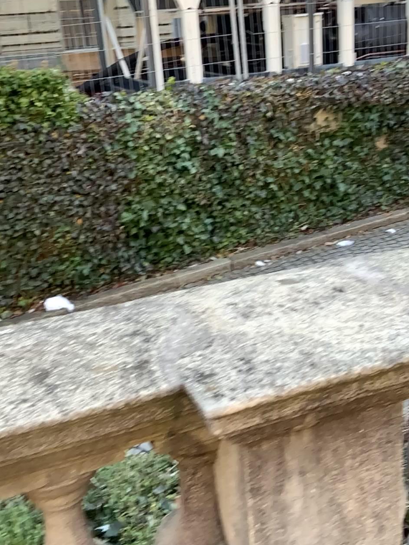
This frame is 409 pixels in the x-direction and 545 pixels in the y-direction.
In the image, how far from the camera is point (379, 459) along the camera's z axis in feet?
4.42

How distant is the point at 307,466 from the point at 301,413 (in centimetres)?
14

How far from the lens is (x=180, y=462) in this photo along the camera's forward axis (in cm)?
129

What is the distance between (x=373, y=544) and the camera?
140 centimetres

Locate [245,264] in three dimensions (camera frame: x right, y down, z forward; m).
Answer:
(0.09, -0.02, 1.55)

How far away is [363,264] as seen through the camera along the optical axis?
1.47 meters

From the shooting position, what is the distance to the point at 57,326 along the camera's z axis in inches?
49.3

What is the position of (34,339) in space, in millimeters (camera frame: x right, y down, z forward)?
(-289, 112, 1204)

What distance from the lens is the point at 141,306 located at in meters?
1.33

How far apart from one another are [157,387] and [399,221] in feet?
3.07

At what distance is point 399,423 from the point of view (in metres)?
1.38

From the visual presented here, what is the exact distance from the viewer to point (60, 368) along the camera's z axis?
1.11 meters

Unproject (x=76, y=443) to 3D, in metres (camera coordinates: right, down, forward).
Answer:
(-0.19, 0.26, 1.09)

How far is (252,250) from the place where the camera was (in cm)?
166
